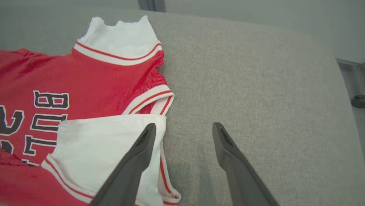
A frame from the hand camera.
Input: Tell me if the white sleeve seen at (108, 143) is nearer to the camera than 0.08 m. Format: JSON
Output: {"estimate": false}
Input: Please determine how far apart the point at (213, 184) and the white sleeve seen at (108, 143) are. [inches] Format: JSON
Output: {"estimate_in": 5}
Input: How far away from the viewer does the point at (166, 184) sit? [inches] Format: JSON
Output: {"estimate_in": 6}
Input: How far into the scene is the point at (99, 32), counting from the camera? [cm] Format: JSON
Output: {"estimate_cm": 24}
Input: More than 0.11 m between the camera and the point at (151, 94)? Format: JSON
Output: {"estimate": true}
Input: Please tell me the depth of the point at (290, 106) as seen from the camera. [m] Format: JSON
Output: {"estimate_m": 0.21}
